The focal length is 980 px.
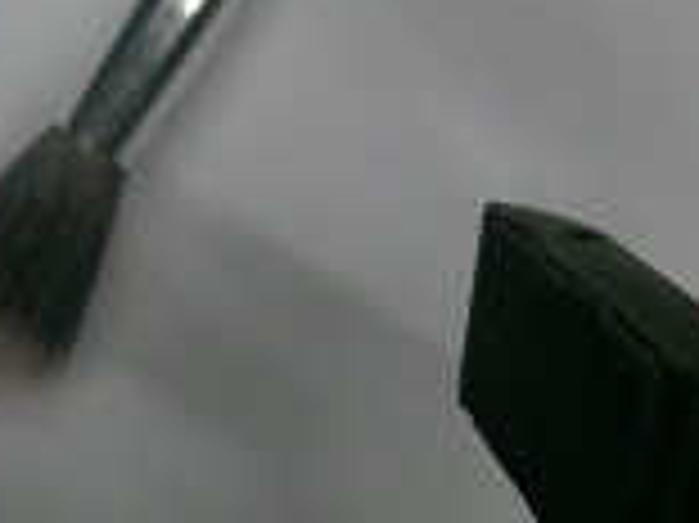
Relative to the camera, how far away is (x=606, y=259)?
9.2cm

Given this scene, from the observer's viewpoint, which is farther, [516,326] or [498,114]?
[498,114]

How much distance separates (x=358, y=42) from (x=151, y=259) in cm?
4.0

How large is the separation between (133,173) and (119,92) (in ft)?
0.045

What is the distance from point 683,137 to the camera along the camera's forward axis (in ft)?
0.470

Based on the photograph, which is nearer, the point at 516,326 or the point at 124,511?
the point at 516,326

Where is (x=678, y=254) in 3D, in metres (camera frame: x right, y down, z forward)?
(0.043, -0.001, 0.145)

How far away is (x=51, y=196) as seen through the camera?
12.1cm

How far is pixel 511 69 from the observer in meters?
0.138

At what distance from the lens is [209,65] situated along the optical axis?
13.1cm

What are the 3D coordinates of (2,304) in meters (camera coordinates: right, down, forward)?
(-0.045, 0.006, 0.123)

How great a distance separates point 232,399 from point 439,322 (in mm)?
30

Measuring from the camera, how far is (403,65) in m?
0.136

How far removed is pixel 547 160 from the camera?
0.140m

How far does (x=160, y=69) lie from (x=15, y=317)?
0.038 m

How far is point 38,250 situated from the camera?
12.2 cm

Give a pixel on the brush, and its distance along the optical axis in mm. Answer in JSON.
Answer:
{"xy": [47, 245], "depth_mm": 122}
